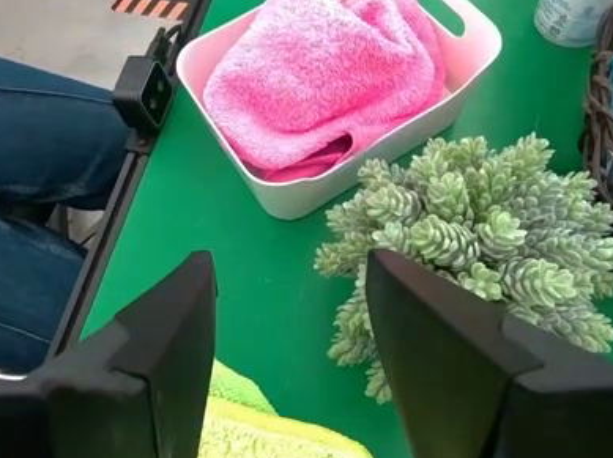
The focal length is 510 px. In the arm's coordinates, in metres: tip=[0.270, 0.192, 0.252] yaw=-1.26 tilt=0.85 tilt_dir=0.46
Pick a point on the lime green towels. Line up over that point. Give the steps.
Lime green towels: at (257, 439)
Spot straight below the gripper: (324, 400)
Gap right in the picture: about -0.022 m
Gap up in the picture: about -0.028 m
Picture right, in the arm's axes = (cos(yaw), sin(yaw)) = (cos(-1.26), sin(-1.26)) = (0.306, -0.952)
Picture up, in the arm's axes = (-sin(yaw), cos(yaw)) = (0.952, 0.306)
Move = gap right * picture right + gap up * picture up = -0.022 * (0.306, -0.952) + (-0.028) * (0.952, 0.306) = (-0.033, 0.012) m
Goal = tip + move = (0.270, 0.192) + (-0.033, 0.012) = (0.237, 0.204) m
Distance to move = sqrt((-0.033)^2 + 0.012^2) = 0.035 m
Lined up already (within 0.02 m)? 0.035 >= 0.02, so no
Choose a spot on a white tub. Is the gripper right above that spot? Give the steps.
White tub: at (454, 62)
Spot straight below the gripper: (324, 400)
Gap right in the picture: about 0.113 m
Gap up in the picture: about 0.225 m
Picture right, in the arm's axes = (cos(yaw), sin(yaw)) = (cos(-1.26), sin(-1.26)) = (0.306, -0.952)
Picture up, in the arm's axes = (-sin(yaw), cos(yaw)) = (0.952, 0.306)
Move = gap right * picture right + gap up * picture up = 0.113 * (0.306, -0.952) + 0.225 * (0.952, 0.306) = (0.249, -0.039) m
Goal = tip + move = (0.270, 0.192) + (0.249, -0.039) = (0.519, 0.153) m
Distance to move = sqrt(0.249^2 + (-0.039)^2) = 0.252 m
Lined up (within 0.02 m)? 0.252 >= 0.02, so no
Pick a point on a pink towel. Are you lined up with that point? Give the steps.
Pink towel: at (320, 62)
Spot straight below the gripper: (324, 400)
Gap right in the picture: about 0.015 m
Gap up in the picture: about 0.191 m
Picture right, in the arm's axes = (cos(yaw), sin(yaw)) = (cos(-1.26), sin(-1.26)) = (0.306, -0.952)
Picture up, in the arm's axes = (-sin(yaw), cos(yaw)) = (0.952, 0.306)
Move = gap right * picture right + gap up * picture up = 0.015 * (0.306, -0.952) + 0.191 * (0.952, 0.306) = (0.186, 0.044) m
Goal = tip + move = (0.270, 0.192) + (0.186, 0.044) = (0.456, 0.236) m
Distance to move = sqrt(0.186^2 + 0.044^2) = 0.191 m
Lined up (within 0.02 m)? 0.191 >= 0.02, so no
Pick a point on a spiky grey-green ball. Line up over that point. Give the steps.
Spiky grey-green ball: at (478, 244)
Spot straight below the gripper: (324, 400)
Gap right in the picture: about 0.076 m
Gap up in the picture: about 0.051 m
Picture right, in the arm's axes = (cos(yaw), sin(yaw)) = (cos(-1.26), sin(-1.26)) = (0.306, -0.952)
Picture up, in the arm's axes = (-sin(yaw), cos(yaw)) = (0.952, 0.306)
Move = gap right * picture right + gap up * picture up = 0.076 * (0.306, -0.952) + 0.051 * (0.952, 0.306) = (0.072, -0.057) m
Goal = tip + move = (0.270, 0.192) + (0.072, -0.057) = (0.342, 0.135) m
Distance to move = sqrt(0.072^2 + (-0.057)^2) = 0.092 m
Lined up already (within 0.02 m)? 0.092 >= 0.02, so no
